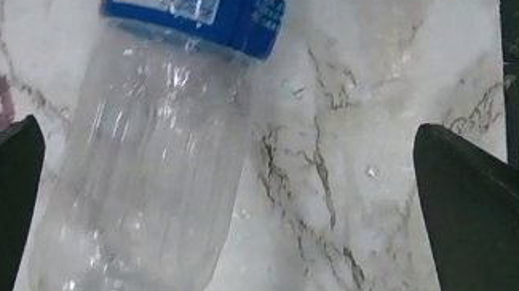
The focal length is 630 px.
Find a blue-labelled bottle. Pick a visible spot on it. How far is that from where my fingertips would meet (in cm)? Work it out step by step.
Where the fingertips would meet: at (227, 140), depth: about 14.9 cm
Blue-labelled bottle: at (134, 224), depth: about 26.2 cm
Forward = object depth - fingertip depth = 26.2 - 14.9 = 11.3 cm
Right of the fingertips: about -4.4 cm
Down from the fingertips: about 5.0 cm
Total distance = sqrt(forward^2 + right^2 + down^2) = sqrt(11.3^2 + (-4.4)^2 + 5.0^2) = 13.1 cm
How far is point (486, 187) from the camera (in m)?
0.10
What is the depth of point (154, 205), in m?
0.26
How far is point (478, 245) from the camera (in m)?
0.11
